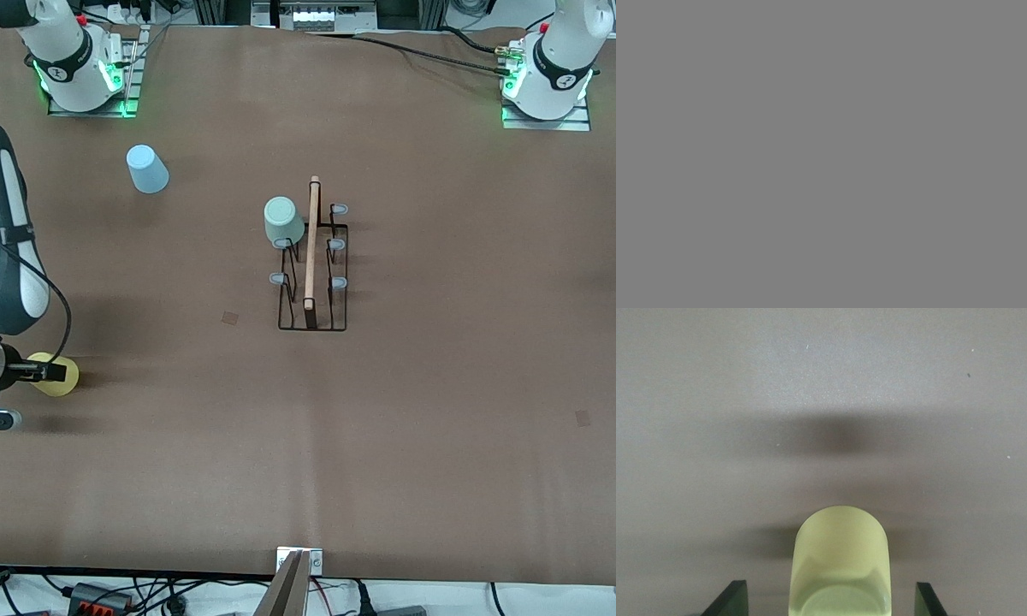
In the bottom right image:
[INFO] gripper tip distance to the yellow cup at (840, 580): 0.018 m
